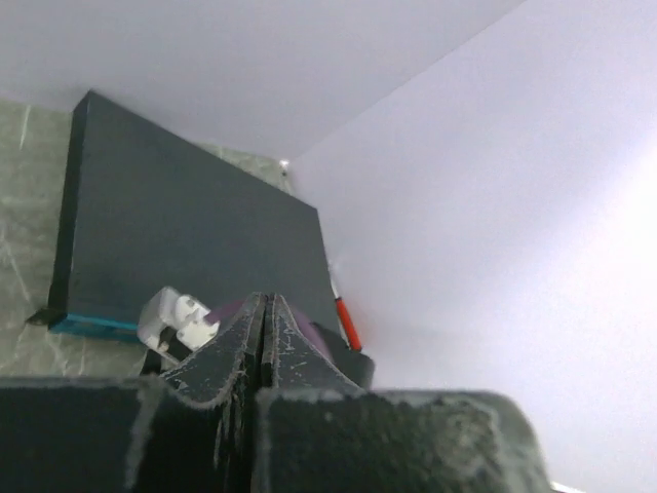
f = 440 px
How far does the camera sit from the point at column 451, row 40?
Approx. 0.736 m.
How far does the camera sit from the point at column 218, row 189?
Approx. 0.625 m.
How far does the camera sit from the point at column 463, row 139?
Approx. 0.764 m.
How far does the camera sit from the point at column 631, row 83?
Approx. 0.648 m.
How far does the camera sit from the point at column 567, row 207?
Approx. 0.690 m.
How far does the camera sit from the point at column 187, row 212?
Approx. 0.557 m.
